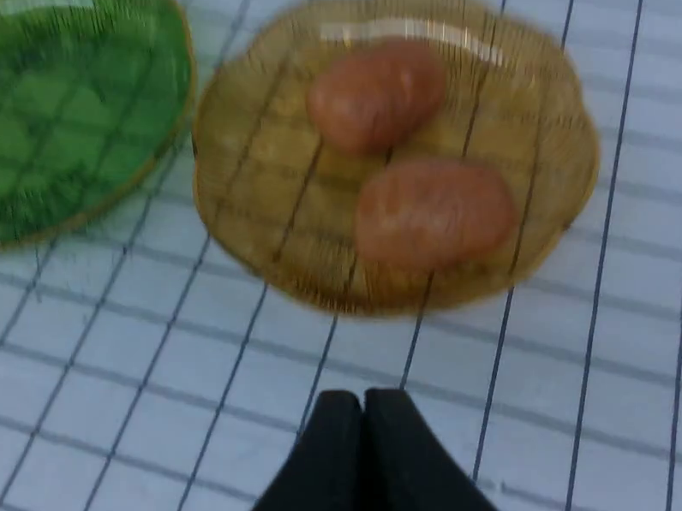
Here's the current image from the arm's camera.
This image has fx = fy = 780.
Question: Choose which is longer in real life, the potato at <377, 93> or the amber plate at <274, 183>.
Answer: the amber plate

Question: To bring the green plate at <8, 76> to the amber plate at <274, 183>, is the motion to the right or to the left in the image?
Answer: right

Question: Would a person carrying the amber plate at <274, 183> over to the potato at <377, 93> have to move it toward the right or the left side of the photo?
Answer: right

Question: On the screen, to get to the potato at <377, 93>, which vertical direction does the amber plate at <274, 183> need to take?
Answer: up

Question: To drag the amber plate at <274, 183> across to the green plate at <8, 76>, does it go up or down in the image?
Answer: up

